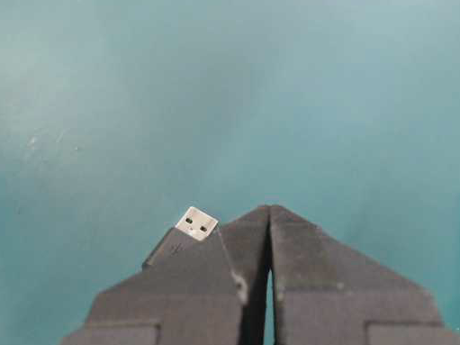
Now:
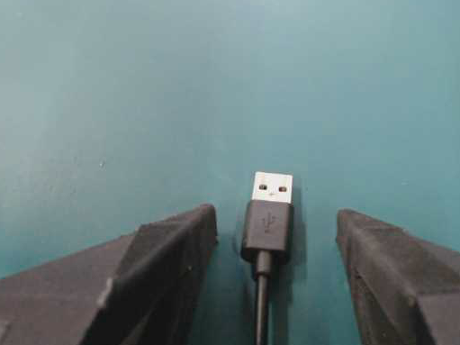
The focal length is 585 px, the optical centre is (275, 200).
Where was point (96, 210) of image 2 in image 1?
[38, 211]
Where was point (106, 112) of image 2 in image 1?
[89, 139]
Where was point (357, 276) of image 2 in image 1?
on the gripper
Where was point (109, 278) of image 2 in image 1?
on the gripper
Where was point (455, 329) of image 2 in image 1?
on the gripper
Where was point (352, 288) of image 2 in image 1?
on the gripper
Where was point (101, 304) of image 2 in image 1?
on the gripper
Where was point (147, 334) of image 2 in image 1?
on the gripper
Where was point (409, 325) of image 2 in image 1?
on the gripper
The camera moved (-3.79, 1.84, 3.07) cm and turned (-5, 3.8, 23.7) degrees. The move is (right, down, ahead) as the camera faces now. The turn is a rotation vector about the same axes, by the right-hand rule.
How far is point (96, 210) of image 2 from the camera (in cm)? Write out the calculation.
Same point in image 1: (38, 211)
Lens distortion: small
With the camera's turn undone = (38, 211) rotated by (5, -3.8, -23.7) degrees = (9, 266)
Parallax in x = 9 - 96 = -87 px
Pixels from centre = 9 - 275 = -266 px
Depth = (focal length · move right - pixels from centre · move ahead) / parallax = (585 · (-3.79) - (-266) · 3.07) / (-87) = (-2217.15 - (-816.62)) / (-87) = -1400.53 / (-87) = 16.1 cm
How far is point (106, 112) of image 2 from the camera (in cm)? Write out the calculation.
Same point in image 1: (89, 139)
Lens distortion: small
With the camera's turn undone = (89, 139) rotated by (5, -3.8, -23.7) degrees = (25, 177)
Parallax in x = 25 - 106 = -81 px
Pixels from centre = 25 - 275 = -250 px
Depth = (focal length · move right - pixels from centre · move ahead) / parallax = (585 · (-3.79) - (-250) · 3.07) / (-81) = (-2217.15 - (-767.5)) / (-81) = -1449.65 / (-81) = 17.9 cm
